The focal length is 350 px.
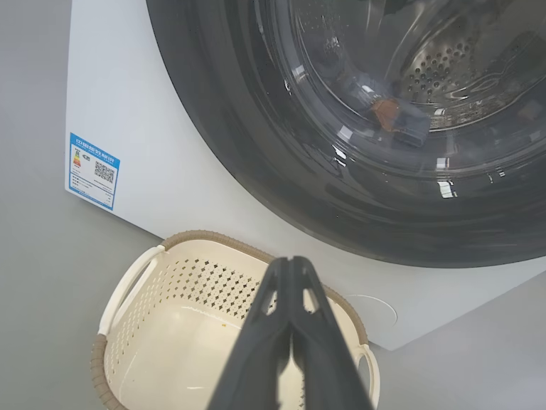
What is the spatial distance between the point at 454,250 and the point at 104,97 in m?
0.405

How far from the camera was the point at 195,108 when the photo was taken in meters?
0.326

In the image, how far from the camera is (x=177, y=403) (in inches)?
16.99

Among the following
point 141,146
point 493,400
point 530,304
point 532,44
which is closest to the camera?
point 532,44

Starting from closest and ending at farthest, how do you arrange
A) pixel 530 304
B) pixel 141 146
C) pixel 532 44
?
pixel 532 44 < pixel 141 146 < pixel 530 304

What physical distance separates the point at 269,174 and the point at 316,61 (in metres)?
0.116

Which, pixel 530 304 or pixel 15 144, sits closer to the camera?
pixel 15 144

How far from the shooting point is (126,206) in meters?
0.507

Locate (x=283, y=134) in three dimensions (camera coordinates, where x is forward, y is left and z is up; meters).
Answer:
(0.328, -0.010, 0.066)

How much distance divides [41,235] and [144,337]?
19.9cm

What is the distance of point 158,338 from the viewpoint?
47.2 cm

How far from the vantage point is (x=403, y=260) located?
1.212 ft

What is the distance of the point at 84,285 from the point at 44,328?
0.068 m

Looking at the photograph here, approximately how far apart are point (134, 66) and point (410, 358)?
24.51 inches

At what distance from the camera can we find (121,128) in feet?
1.354

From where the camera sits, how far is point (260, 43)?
29.9 cm

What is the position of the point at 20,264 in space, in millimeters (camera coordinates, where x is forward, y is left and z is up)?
(457, 318, -75)

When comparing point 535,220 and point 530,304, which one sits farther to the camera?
point 530,304

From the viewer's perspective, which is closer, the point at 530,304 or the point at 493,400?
the point at 493,400

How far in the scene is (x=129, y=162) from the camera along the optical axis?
447 millimetres

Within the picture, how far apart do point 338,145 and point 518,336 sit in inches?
30.48

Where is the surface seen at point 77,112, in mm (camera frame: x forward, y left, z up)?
(417, 225, 106)

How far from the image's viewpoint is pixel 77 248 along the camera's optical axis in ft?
1.643
